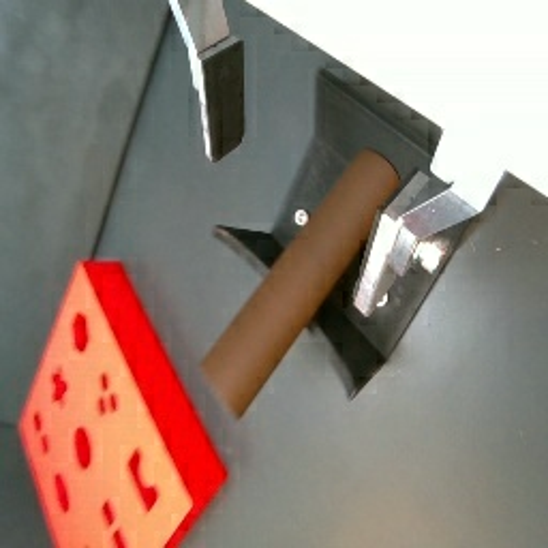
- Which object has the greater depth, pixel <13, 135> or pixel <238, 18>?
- Pixel <13, 135>, by depth.
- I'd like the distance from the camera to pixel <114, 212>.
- The depth is 40.9 cm.
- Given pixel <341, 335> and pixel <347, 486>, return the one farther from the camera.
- That would be pixel <347, 486>.
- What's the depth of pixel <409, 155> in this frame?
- Around 20.0 cm.
